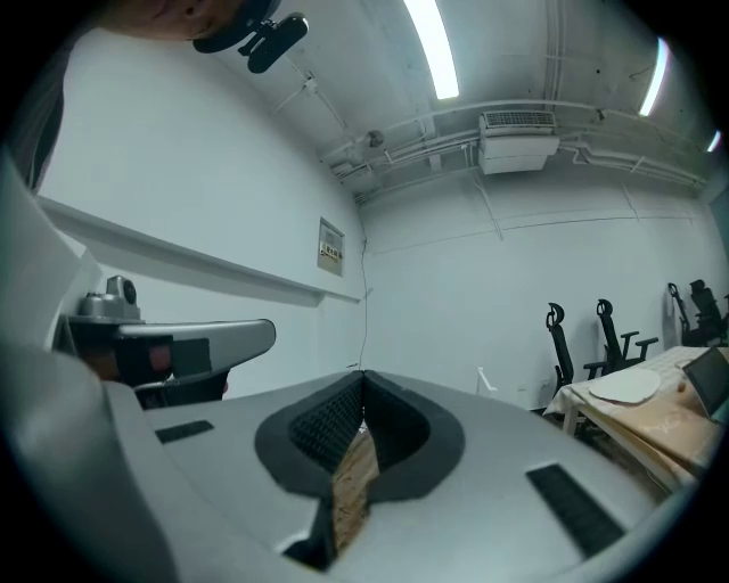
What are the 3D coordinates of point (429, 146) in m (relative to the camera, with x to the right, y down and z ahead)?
(0.715, -1.593, 1.494)

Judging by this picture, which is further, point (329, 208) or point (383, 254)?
point (383, 254)

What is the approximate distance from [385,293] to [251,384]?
160.0 cm

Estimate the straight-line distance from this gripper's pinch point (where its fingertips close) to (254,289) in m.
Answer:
1.199

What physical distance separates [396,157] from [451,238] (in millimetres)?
1113

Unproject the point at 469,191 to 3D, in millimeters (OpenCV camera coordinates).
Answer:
(1269, -1205, 1725)

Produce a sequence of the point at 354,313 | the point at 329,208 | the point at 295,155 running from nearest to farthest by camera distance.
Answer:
the point at 295,155 → the point at 329,208 → the point at 354,313

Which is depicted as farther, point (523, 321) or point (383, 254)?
point (383, 254)

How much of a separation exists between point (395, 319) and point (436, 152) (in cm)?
197.7

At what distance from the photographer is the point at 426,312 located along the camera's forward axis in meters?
1.792

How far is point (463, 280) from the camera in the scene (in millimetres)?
1663

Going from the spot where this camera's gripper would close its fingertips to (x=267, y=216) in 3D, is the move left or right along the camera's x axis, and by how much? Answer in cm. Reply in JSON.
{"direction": "left", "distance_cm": 65.3}

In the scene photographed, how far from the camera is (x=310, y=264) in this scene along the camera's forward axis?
1.367m

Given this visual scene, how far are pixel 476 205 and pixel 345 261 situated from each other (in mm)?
1656

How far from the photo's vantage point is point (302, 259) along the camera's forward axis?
1.295 metres

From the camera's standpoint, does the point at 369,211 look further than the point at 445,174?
Yes

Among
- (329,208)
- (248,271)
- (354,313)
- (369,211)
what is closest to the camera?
(248,271)

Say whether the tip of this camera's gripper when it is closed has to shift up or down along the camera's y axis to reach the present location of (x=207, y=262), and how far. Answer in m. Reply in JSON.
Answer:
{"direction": "up", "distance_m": 0.219}

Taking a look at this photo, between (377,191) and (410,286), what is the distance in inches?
51.89

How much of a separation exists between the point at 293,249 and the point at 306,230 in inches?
9.99

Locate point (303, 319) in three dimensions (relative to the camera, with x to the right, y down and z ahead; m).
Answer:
(-0.518, 0.238, 1.406)

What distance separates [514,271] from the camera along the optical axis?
1.427 meters

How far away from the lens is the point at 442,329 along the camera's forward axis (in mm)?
1690

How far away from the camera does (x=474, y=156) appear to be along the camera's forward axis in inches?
61.56

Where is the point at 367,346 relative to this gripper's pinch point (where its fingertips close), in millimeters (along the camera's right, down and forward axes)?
(39, 621, 1933)

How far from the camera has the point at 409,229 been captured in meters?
2.015

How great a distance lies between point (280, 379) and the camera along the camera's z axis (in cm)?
111.6
